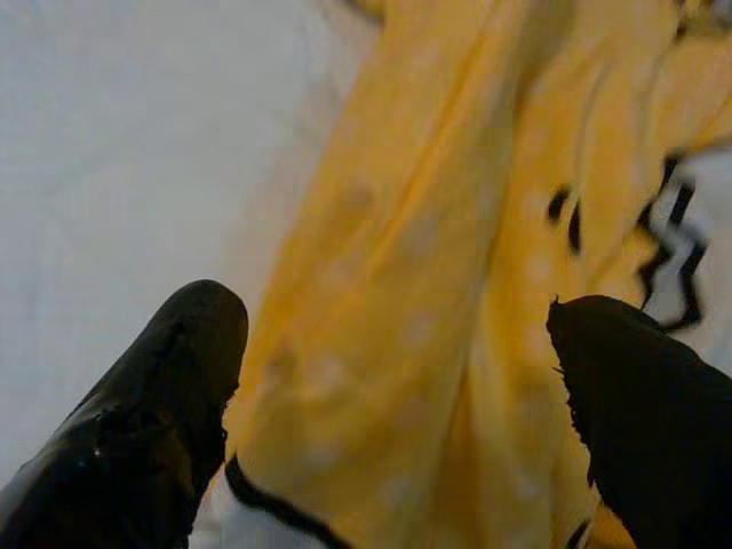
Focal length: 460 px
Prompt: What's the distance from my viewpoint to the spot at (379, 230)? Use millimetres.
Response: Roughly 149 millimetres.

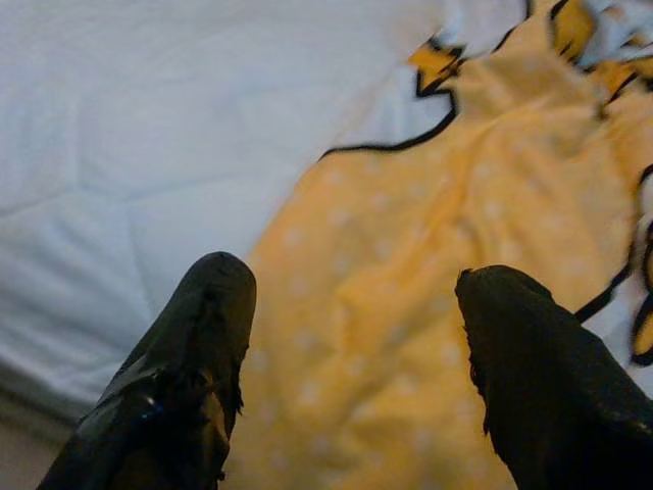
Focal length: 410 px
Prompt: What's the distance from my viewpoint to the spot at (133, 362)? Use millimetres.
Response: Roughly 65 millimetres.

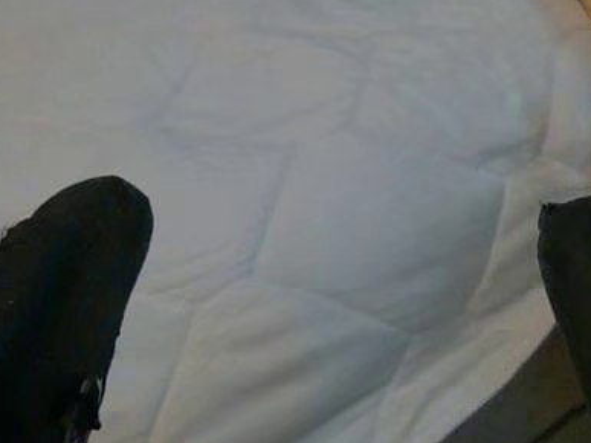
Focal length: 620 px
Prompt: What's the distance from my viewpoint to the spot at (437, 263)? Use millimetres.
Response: Roughly 337 millimetres.

